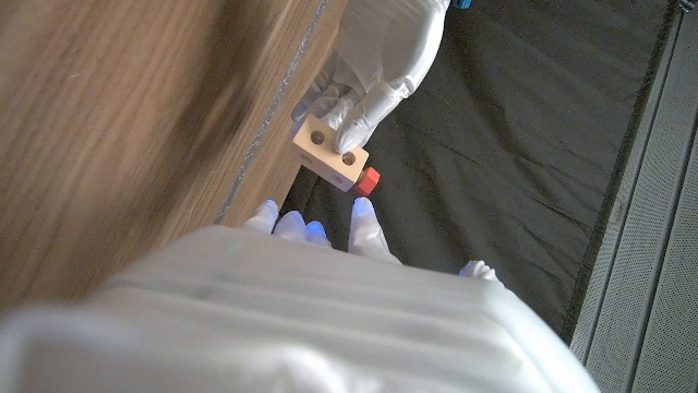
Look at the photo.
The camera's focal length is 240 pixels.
Checking the spot at pixel (146,203) against the spot at pixel (579,103), the one with less depth is the spot at pixel (146,203).
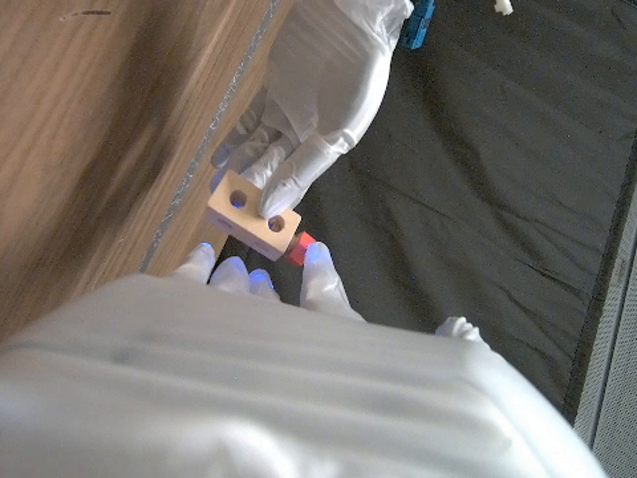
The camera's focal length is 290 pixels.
Checking the block at pixel (255,214) against the spot at pixel (534,247), the one with less depth is the block at pixel (255,214).
